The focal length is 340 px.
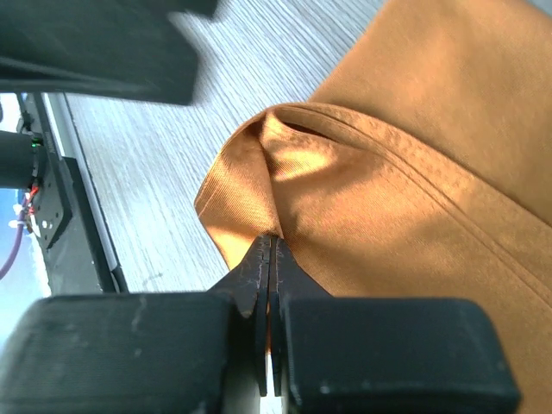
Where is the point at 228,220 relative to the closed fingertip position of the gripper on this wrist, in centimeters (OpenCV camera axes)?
(-1.9, -1.2, 0.6)

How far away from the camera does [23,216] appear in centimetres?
42.7

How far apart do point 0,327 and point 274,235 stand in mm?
561

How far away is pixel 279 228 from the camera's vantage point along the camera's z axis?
14.6 centimetres

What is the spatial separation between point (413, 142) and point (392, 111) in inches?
0.65

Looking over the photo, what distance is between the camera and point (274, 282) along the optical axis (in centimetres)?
9.4

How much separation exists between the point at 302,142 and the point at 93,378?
11.5 centimetres

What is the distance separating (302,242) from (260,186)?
3.1cm

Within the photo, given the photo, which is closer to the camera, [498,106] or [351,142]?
[498,106]

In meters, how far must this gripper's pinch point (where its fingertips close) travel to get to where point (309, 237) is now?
0.02

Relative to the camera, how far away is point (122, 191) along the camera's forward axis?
0.27 m

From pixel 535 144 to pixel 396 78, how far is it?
0.05 meters

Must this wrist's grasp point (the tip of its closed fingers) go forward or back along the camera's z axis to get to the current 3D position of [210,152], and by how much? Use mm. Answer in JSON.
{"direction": "forward", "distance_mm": 55}

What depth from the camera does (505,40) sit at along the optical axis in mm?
106

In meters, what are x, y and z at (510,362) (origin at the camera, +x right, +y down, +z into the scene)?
(0.074, 0.050, 0.106)

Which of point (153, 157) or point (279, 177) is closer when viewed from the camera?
point (279, 177)

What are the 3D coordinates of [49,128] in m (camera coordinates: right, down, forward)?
(-0.262, -0.089, 0.384)

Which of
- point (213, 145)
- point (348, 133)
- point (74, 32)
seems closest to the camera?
point (74, 32)

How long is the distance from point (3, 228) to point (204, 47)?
0.49 m

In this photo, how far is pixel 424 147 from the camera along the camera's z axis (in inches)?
4.70

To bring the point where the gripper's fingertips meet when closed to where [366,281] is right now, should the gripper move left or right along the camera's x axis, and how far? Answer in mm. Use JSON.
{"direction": "right", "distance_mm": 39}

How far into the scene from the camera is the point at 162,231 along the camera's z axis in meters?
0.23

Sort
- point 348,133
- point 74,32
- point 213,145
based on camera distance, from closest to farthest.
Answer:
point 74,32, point 348,133, point 213,145

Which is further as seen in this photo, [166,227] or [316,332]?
[166,227]

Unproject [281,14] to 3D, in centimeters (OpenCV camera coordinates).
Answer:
(0.2, -9.9, 17.2)

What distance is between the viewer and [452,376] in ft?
0.10

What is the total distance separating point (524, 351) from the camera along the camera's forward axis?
104 millimetres
